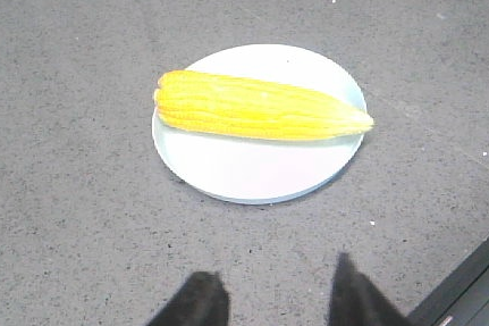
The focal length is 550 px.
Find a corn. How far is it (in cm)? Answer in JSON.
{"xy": [195, 101], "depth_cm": 45.1}
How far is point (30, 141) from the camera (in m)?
0.497
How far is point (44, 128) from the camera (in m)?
0.506
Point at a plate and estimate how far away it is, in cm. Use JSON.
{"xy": [236, 169], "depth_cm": 45.8}
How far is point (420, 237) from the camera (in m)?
0.414
